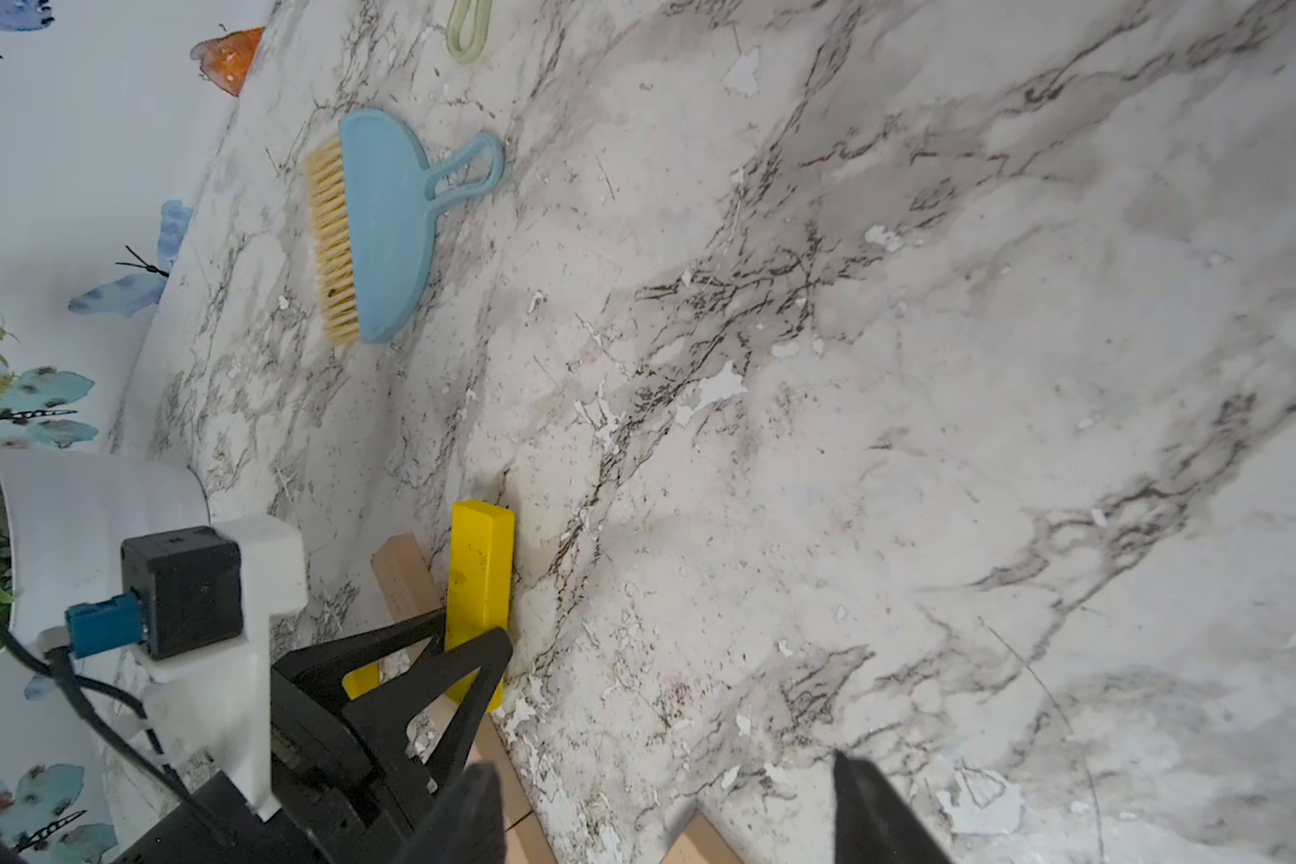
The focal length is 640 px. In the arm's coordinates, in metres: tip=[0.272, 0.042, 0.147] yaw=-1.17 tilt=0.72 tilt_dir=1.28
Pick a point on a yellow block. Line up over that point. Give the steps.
Yellow block: pixel (482, 522)
Where the gripper would land: (896, 594)
Offset right in the image: about -0.172 m
Offset up in the image: about 0.010 m
Image right, in the arm's axes = (cos(yaw), sin(yaw)) = (cos(-1.17), sin(-1.17)) = (0.390, -0.921)
Image up, in the arm's axes = (-sin(yaw), cos(yaw)) = (0.921, 0.390)
Move = offset right * image right + offset up * image up = -0.172 * (0.390, -0.921) + 0.010 * (0.921, 0.390) = (-0.058, 0.162) m
Goal = tip + move = (0.272, 0.042) + (-0.058, 0.162) = (0.214, 0.204) m
Length of the move = sqrt((-0.058)^2 + 0.162^2) = 0.172 m
Lined up before moving (within 0.02 m)? 0.172 >= 0.02, so no
